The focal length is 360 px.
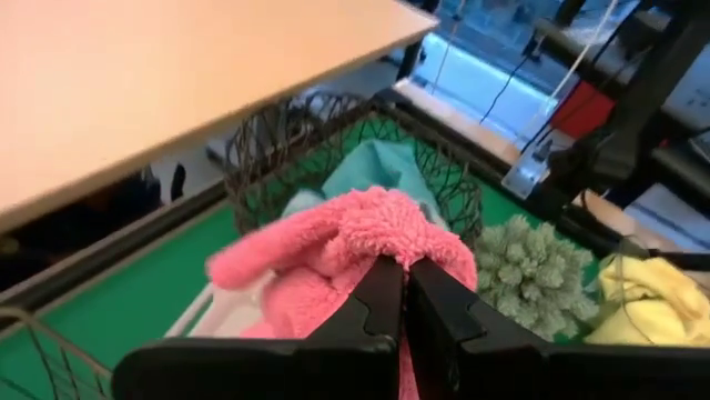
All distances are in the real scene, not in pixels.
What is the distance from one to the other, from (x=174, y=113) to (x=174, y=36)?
244mm

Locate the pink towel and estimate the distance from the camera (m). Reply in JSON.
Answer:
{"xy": [388, 247], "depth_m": 0.098}

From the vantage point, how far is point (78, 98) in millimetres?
516

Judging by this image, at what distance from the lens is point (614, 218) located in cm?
63.3

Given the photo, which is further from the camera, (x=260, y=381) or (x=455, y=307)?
(x=455, y=307)

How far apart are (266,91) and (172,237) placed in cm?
32.0

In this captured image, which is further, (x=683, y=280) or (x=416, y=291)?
(x=683, y=280)

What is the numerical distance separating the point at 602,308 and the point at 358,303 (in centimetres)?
48.8

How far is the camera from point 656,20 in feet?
2.169

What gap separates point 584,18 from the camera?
0.917 meters

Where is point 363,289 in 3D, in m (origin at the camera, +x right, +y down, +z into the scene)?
(0.001, 0.018, 0.077)

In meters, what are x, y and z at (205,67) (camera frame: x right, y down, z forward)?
(-0.273, -0.244, 0.639)

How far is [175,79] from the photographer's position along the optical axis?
598 mm

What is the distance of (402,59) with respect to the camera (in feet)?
7.553

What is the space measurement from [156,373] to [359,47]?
88.6 cm

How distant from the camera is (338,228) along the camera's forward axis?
0.108 meters

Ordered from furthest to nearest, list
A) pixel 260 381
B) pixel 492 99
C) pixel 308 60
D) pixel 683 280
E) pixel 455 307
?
pixel 492 99 > pixel 308 60 > pixel 683 280 > pixel 455 307 > pixel 260 381

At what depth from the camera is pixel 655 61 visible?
46.5 cm
